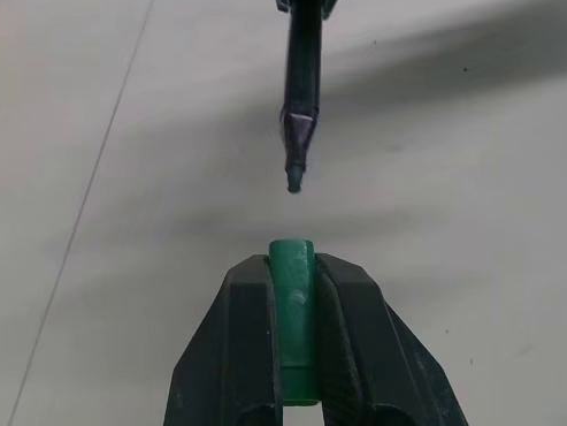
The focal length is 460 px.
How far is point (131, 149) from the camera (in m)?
0.31
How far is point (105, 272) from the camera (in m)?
0.25
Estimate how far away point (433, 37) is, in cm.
26.9
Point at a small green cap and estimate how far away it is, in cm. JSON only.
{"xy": [291, 302], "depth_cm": 8.8}
